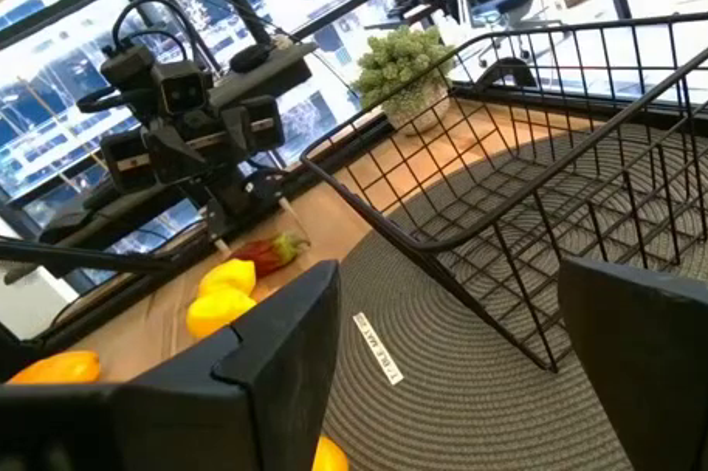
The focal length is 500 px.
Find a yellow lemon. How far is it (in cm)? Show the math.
Pixel: (222, 305)
Opposite edges: (188, 324), (245, 295)
Size in pixels = sqrt((245 - 188)^2 + (324 - 295)^2) = 64 px
Actual size ≈ 5.9 cm
Distance = focal length * actual size / size in pixels = 500 * 5.9 / 64 = 46.1 cm
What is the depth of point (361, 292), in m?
0.459
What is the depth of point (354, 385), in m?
0.363
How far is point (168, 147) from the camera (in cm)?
52.5
